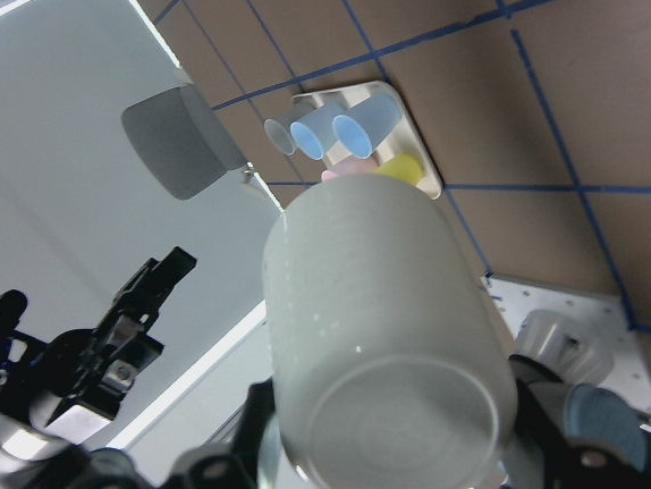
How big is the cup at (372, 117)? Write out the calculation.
Physical size ≈ 10.3 cm
Endpoints: (344, 143), (393, 99)
Apparent size = √((393 − 344)² + (143 − 99)²) = 66 px
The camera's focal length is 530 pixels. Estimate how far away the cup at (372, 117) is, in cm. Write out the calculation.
Depth = focal length × physical size / apparent size = 530 × 10.3 / 66 = 82.7 cm
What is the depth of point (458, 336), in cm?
12.2
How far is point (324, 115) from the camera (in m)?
0.890
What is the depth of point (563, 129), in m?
0.611
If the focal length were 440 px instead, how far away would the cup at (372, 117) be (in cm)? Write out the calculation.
Depth = focal length × physical size / apparent size = 440 × 10.3 / 66 = 68.7 cm
